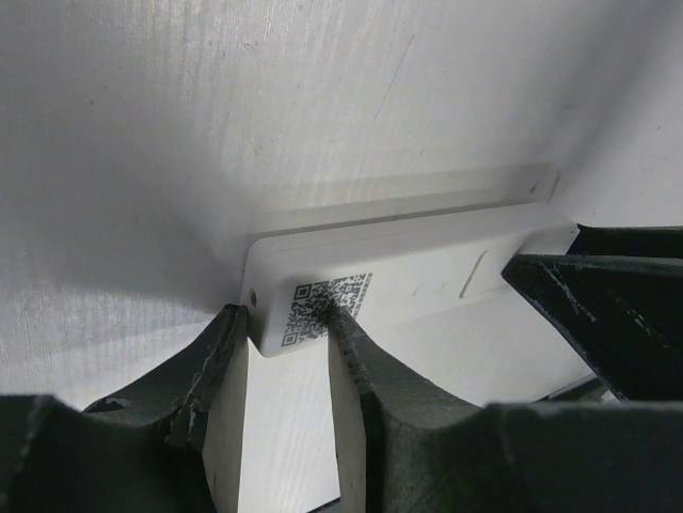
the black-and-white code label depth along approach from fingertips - 0.7 centimeters
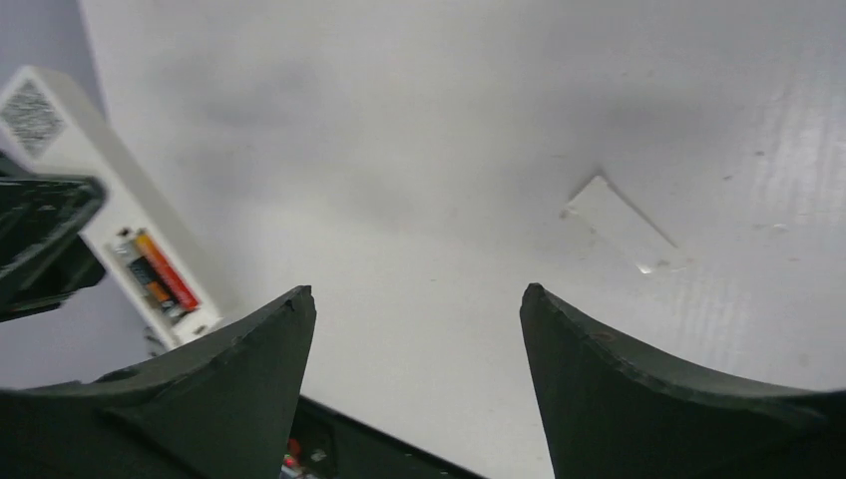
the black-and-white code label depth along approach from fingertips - 8.7 centimeters
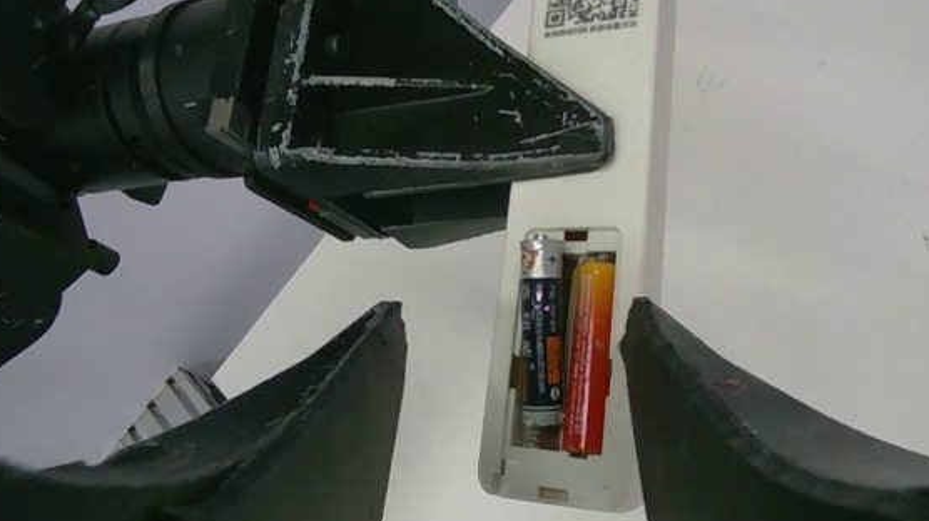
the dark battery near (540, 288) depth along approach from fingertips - 1.3 centimeters
